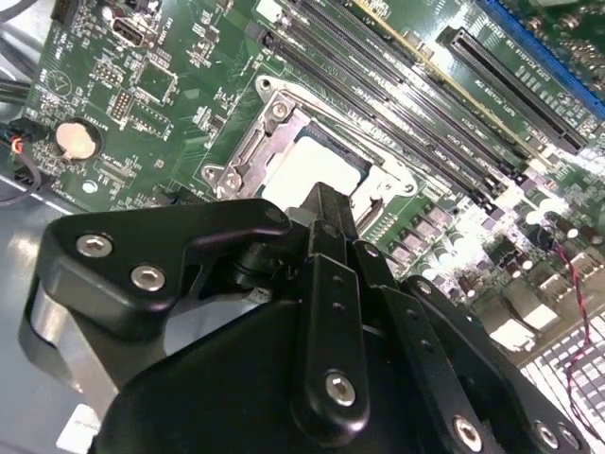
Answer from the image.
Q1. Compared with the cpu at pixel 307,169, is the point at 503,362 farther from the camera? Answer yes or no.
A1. no

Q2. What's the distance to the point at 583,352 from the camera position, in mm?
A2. Estimated at 197 mm.

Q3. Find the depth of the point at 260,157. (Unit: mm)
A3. I'd say 196 mm.

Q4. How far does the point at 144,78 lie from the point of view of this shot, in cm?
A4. That's 18.4 cm.

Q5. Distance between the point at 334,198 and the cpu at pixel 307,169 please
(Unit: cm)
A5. About 4.9 cm apart.

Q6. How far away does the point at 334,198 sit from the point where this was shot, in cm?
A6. The camera is 15.3 cm from the point at 334,198.

